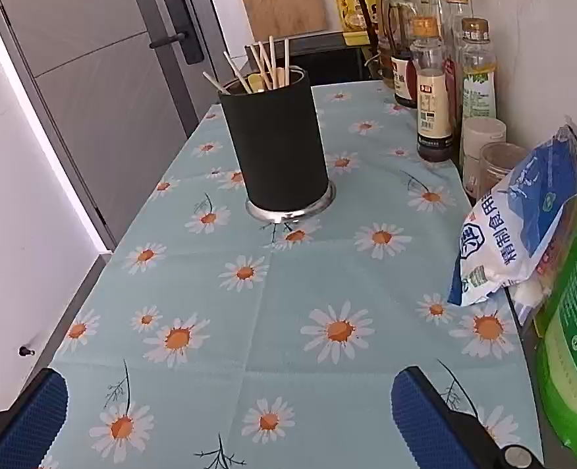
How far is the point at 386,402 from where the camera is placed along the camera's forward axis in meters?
0.287

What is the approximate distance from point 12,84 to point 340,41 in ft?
4.559

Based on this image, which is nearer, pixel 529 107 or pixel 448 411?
pixel 448 411

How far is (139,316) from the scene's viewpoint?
0.411m

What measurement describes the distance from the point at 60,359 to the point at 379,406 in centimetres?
33.1

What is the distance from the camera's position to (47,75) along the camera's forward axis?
55.35 inches

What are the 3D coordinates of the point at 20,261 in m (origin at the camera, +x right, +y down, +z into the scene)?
(-1.150, 0.102, 1.468)

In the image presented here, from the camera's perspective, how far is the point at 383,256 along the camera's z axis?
418 millimetres

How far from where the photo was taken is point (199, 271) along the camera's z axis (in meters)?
0.454

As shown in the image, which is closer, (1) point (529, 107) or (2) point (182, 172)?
(1) point (529, 107)

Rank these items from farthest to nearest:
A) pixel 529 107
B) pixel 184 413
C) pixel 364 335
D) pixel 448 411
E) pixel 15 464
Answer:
pixel 529 107, pixel 364 335, pixel 184 413, pixel 448 411, pixel 15 464

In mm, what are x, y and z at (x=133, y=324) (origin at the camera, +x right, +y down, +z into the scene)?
(-164, 96, 402)

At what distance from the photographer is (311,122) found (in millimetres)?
456

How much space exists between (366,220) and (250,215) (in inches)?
5.96

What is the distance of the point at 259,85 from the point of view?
1.587 feet

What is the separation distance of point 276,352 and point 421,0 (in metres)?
0.573

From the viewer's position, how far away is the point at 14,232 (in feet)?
4.731

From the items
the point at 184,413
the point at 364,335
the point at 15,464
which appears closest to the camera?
the point at 15,464

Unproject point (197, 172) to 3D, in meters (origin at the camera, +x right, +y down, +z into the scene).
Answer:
(-0.149, -0.105, 0.659)

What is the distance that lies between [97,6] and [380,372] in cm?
155.4

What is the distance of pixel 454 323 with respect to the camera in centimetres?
33.2

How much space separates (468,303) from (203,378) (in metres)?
0.250

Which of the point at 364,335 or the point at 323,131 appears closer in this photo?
the point at 364,335
